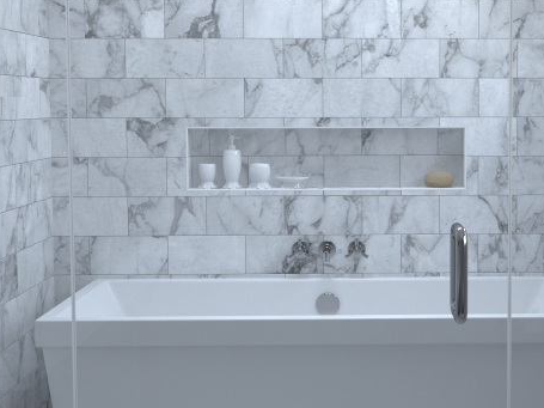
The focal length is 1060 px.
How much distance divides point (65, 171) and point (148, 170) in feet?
1.62

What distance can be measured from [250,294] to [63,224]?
1181 millimetres

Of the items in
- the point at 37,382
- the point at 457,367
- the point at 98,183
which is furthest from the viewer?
the point at 98,183

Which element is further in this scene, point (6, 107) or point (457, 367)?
point (6, 107)

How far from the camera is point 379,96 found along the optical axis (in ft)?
20.5

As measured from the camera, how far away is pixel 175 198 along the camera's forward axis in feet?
20.2

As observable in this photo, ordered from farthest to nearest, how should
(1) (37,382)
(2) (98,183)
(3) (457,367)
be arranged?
(2) (98,183), (1) (37,382), (3) (457,367)

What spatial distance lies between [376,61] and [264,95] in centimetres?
70

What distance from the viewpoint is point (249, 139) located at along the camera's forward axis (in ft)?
20.7

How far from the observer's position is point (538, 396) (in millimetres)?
5079

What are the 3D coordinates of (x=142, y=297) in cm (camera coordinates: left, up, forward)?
(70, -51, 596)

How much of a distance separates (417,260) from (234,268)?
1.02 metres

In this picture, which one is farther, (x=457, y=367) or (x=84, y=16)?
(x=84, y=16)

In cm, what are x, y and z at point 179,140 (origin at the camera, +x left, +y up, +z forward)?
(53, 37, 626)

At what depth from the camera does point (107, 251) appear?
6124 millimetres

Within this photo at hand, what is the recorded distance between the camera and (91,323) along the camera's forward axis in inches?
207

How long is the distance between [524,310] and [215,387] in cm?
186

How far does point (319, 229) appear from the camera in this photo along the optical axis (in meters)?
6.00

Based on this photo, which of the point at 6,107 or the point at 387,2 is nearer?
the point at 6,107

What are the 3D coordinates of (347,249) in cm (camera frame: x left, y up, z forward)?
(-42, -26, 596)

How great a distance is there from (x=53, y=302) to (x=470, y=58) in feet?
9.24

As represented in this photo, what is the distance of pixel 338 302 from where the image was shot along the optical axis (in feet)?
19.1

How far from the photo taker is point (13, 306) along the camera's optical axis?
5.69 meters
